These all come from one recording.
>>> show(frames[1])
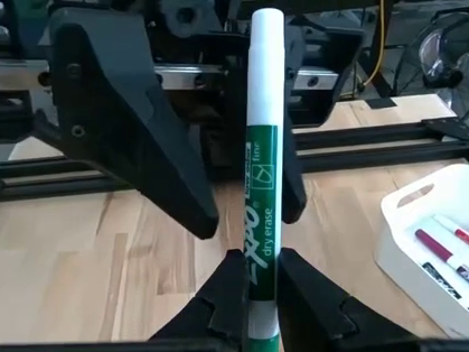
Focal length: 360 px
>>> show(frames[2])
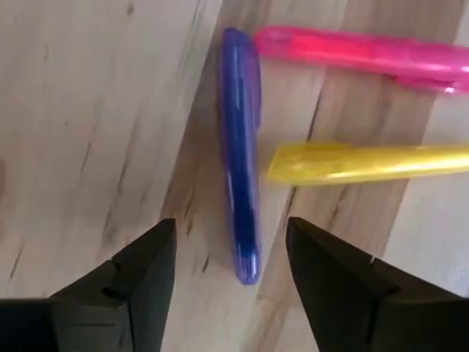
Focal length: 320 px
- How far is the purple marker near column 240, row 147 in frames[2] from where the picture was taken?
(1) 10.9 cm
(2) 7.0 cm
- (1) 10.9 cm
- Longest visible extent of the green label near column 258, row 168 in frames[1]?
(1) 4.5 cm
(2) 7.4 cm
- (1) 4.5 cm
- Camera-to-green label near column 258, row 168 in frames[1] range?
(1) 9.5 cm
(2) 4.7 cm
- (1) 9.5 cm
